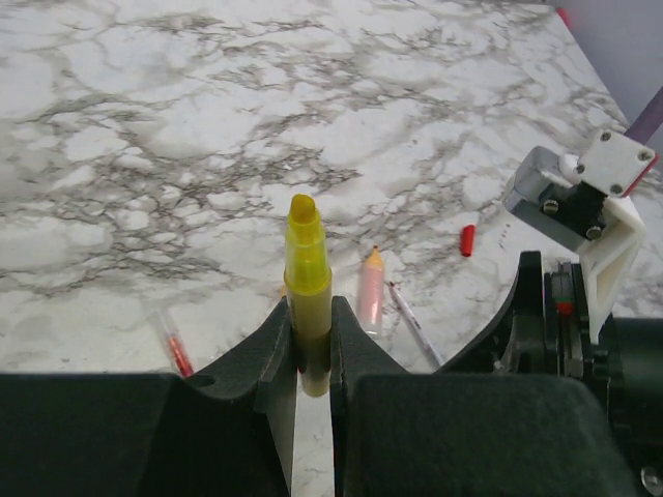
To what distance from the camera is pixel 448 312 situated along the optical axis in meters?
0.459

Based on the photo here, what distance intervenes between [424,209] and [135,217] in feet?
1.073

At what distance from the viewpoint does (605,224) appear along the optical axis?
15.4cm

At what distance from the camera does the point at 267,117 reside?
492mm

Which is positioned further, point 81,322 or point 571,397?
point 81,322

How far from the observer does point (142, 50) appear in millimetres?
478

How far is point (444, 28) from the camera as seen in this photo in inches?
26.28

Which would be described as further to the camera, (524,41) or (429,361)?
(524,41)

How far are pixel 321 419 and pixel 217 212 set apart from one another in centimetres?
23.2

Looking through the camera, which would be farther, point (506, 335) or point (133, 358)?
point (133, 358)

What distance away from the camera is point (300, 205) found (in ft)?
0.242

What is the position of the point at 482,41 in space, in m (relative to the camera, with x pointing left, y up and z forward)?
(-0.250, 0.360, 0.683)

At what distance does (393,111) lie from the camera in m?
0.557

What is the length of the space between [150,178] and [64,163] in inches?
3.18

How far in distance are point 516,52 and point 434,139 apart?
300 millimetres

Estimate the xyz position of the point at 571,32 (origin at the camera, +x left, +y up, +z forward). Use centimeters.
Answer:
(-47.9, 44.8, 81.4)

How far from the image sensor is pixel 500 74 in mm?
663

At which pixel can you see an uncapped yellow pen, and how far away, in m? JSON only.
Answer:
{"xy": [308, 249], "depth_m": 0.081}
